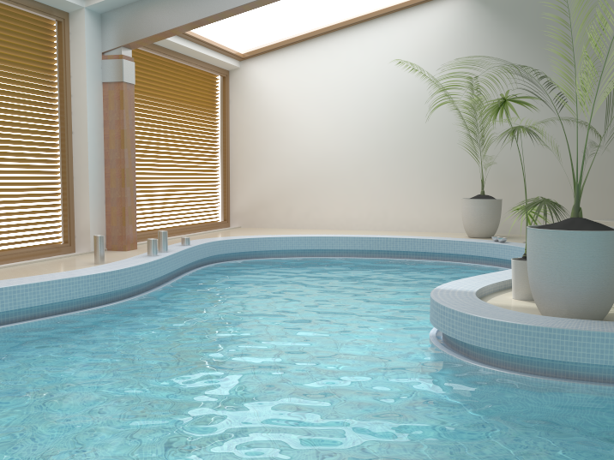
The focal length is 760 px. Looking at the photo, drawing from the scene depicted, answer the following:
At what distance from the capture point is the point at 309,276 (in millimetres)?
9568

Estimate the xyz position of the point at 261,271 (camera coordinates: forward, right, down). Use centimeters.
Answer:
(1007, -61, 55)

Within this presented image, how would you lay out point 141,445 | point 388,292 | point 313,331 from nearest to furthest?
point 141,445
point 313,331
point 388,292

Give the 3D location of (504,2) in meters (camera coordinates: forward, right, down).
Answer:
(13.24, 3.39, -3.91)

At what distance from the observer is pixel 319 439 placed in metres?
3.59

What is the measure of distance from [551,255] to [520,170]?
8598 mm

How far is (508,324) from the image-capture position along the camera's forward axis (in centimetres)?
482

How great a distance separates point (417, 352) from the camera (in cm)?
541

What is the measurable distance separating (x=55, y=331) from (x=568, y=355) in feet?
12.8

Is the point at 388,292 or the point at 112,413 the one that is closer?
the point at 112,413

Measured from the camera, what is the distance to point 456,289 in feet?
20.4

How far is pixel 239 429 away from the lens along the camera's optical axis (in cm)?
372

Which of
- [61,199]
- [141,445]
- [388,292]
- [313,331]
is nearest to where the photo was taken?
[141,445]

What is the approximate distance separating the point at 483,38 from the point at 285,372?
33.0ft

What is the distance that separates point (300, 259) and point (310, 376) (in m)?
6.86

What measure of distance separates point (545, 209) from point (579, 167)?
25.7ft

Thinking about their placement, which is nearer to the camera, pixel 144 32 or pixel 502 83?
pixel 144 32

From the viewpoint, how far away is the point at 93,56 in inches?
383

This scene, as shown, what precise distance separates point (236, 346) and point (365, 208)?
8.82m

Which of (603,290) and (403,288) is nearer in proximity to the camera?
(603,290)

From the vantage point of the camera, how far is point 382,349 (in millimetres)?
5482

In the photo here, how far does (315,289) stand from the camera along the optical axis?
27.6ft

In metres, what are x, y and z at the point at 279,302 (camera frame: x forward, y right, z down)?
(7.53, -0.28, 0.72)
